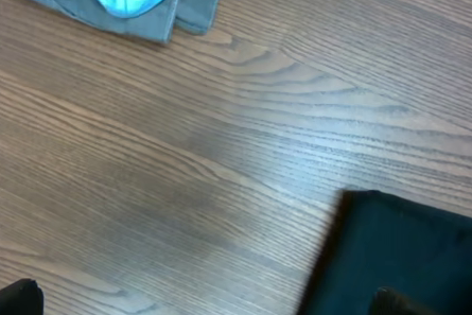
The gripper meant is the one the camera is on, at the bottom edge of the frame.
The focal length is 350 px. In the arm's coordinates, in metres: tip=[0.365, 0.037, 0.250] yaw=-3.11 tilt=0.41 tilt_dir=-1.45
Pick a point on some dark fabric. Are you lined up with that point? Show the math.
Dark fabric: pixel (413, 247)
Going straight down, the gripper lands at: (216, 199)
Gap right in the image ≈ 0.195 m
Gap up in the image ≈ -0.044 m
Image right, in the arm's axes = (cos(yaw), sin(yaw)) = (cos(-3.11), sin(-3.11)) = (-1.000, -0.032)
Image up, in the arm's axes = (-sin(yaw), cos(yaw)) = (0.032, -1.000)
Move = gap right * image right + gap up * image up = 0.195 * (-1.000, -0.032) + (-0.044) * (0.032, -1.000) = (-0.196, 0.038) m
Target = tip + move = (0.365, 0.037) + (-0.196, 0.038) = (0.169, 0.075) m
Length of the move = sqrt((-0.196)^2 + 0.038^2) = 0.200 m
Lined up (within 0.02 m)? 0.200 >= 0.02, so no
